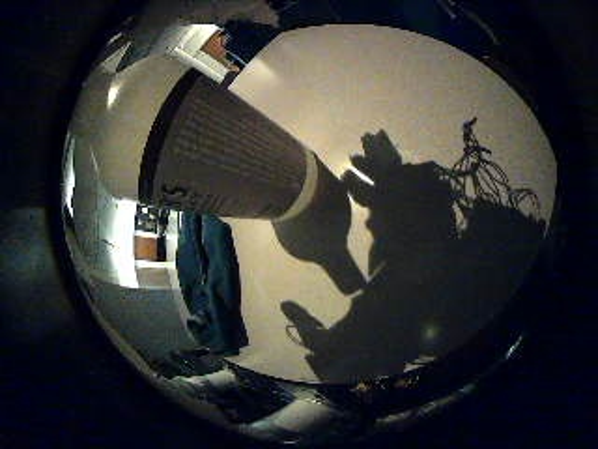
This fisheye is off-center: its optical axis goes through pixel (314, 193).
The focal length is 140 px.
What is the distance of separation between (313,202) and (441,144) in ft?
0.382

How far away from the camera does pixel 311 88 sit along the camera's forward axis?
163 mm

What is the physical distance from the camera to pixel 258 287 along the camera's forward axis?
0.446 feet

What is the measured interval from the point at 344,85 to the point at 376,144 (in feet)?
0.299

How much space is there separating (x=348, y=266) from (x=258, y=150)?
9.9 centimetres

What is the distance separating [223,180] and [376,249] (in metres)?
0.103

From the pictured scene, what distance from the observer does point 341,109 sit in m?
0.131

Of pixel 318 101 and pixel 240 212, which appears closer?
pixel 240 212

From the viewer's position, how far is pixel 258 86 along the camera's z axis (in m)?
0.257

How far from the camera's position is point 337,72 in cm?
14.7

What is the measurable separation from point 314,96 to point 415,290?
21.8 cm

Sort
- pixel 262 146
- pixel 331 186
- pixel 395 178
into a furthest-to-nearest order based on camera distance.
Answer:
pixel 331 186
pixel 395 178
pixel 262 146

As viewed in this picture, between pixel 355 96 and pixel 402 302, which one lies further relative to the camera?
pixel 355 96

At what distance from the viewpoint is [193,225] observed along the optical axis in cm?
19.7

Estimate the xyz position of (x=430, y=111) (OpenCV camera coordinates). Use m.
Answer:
(0.095, -0.066, 0.086)

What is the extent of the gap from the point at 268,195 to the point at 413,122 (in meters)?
0.124

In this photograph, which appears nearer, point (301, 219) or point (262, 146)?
point (262, 146)

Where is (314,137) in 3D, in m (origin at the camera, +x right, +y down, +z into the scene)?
(-0.003, -0.054, 0.140)

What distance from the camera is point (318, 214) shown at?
11.9 centimetres

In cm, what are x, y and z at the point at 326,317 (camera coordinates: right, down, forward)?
(0.7, 11.0, 9.3)

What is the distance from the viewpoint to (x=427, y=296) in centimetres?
6.3

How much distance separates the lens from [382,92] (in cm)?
11.2

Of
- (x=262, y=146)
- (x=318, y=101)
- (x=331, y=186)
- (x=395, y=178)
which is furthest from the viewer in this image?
(x=318, y=101)
